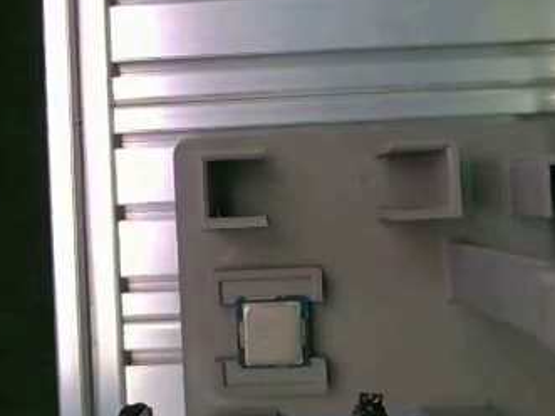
Q: What would you say the width of the small square silver-topped cpu at (272, 327) is?
(1) 35mm
(2) 57mm
(3) 22mm
A: 1
Q: What distance is the small square silver-topped cpu at (272, 327) from the camera at?
(1) 341mm
(2) 229mm
A: 1
